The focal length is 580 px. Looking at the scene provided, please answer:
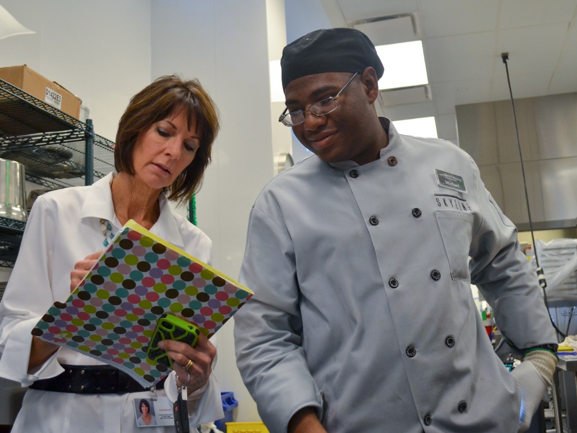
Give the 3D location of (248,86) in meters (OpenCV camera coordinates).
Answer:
(-0.27, -0.88, 3.88)

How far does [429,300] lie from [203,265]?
446mm

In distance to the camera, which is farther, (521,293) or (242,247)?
(242,247)

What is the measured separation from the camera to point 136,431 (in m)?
1.34

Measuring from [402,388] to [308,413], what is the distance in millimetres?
178

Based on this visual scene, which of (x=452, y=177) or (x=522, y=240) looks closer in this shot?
(x=452, y=177)

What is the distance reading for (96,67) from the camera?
3286mm

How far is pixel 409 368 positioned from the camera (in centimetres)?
105

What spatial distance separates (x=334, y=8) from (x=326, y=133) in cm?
347

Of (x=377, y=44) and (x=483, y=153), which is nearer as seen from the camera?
(x=377, y=44)

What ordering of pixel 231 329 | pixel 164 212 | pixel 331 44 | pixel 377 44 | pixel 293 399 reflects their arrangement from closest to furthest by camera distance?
pixel 293 399, pixel 331 44, pixel 164 212, pixel 231 329, pixel 377 44

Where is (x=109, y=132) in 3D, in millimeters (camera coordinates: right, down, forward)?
(-1068, -499, 3406)

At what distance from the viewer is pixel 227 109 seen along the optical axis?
154 inches

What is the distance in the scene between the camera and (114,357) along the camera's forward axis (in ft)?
3.56

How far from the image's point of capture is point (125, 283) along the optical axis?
0.94 m

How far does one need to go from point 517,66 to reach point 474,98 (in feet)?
2.50

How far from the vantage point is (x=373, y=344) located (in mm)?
1064

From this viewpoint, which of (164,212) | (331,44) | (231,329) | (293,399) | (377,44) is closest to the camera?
(293,399)

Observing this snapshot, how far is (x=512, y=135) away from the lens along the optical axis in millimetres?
6155

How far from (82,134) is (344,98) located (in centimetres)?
168

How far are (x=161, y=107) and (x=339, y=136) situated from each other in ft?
1.96

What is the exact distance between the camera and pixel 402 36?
186 inches

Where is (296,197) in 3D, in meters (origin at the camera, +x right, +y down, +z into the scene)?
(0.02, -0.04, 1.20)
